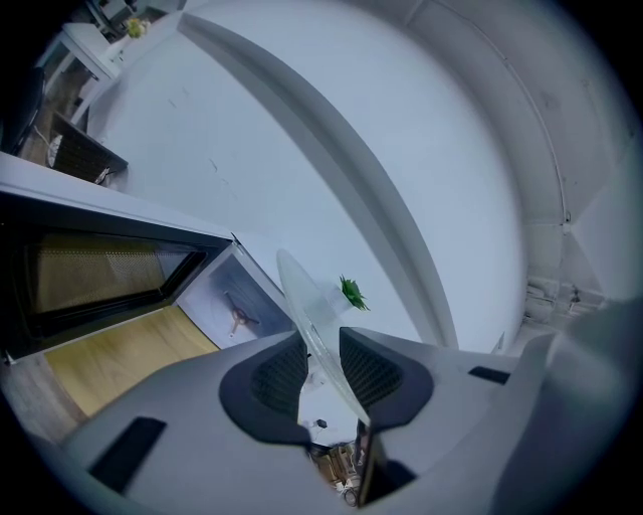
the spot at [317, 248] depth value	63 cm
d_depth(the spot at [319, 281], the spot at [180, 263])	43 cm
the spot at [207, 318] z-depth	32 cm
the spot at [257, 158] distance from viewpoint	55 cm
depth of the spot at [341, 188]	62 cm
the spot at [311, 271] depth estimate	64 cm
